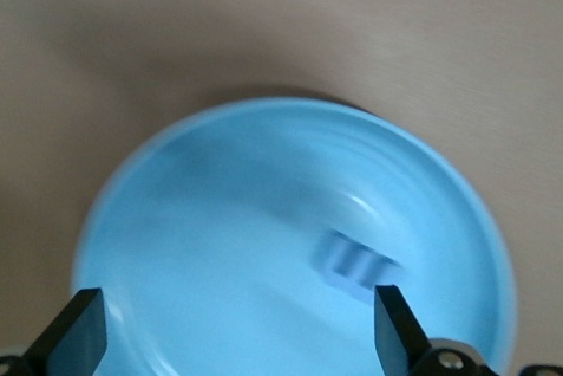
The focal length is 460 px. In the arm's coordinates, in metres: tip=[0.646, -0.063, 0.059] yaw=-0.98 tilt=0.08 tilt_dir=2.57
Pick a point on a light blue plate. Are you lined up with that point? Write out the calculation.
Light blue plate: pixel (240, 241)
Spot straight below the gripper: (256, 230)
Gap right in the picture ≈ -0.008 m
Gap up in the picture ≈ -0.006 m
Picture right, in the arm's axes = (cos(yaw), sin(yaw)) = (cos(-0.98), sin(-0.98)) = (0.557, -0.830)
Picture up, in the arm's axes = (-sin(yaw), cos(yaw)) = (0.830, 0.557)
Move = gap right × picture right + gap up × picture up = -0.008 × (0.557, -0.830) + (-0.006) × (0.830, 0.557) = (-0.009, 0.003) m
Target = tip + move = (0.646, -0.063) + (-0.009, 0.003) = (0.637, -0.060) m
Length of the move = √((-0.009)² + 0.003²) = 0.009 m
Lined up (within 0.02 m)? 0.009 < 0.02, so yes
